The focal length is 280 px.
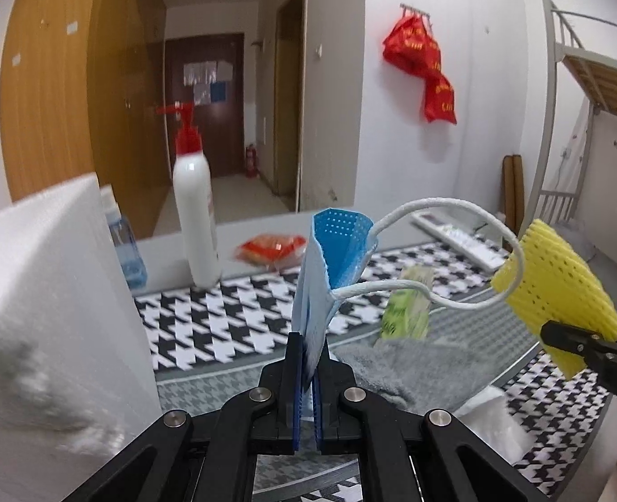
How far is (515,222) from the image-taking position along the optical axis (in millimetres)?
1815

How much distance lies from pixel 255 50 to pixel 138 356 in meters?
3.839

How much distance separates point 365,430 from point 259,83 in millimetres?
3567

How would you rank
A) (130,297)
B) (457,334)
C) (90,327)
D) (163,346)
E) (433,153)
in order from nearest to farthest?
(90,327)
(130,297)
(163,346)
(457,334)
(433,153)

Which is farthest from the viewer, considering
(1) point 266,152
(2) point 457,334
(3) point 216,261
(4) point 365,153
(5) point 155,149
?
(1) point 266,152

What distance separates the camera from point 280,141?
101.71 inches

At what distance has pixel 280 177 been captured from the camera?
9.097 feet

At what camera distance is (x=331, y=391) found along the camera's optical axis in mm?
79

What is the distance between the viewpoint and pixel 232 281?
1.027 ft

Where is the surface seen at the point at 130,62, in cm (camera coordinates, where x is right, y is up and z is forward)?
(-125.5, 137.8, 131.5)

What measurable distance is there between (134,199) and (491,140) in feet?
8.315

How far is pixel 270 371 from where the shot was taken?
8.9 centimetres

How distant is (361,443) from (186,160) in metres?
0.267

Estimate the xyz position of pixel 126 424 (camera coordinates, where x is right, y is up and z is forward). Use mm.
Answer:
(-82, -77, 86)

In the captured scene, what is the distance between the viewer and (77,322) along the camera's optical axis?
3.01 inches

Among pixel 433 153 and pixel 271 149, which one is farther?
pixel 271 149

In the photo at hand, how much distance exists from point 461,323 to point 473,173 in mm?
1776

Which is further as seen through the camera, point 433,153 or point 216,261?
point 433,153

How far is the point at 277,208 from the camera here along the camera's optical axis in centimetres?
254.7

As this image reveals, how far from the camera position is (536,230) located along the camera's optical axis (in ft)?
0.499

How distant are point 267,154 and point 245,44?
5.476 ft

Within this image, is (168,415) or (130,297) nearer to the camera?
(168,415)

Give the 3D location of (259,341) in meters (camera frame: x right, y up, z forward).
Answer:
(-0.044, -0.081, 0.236)
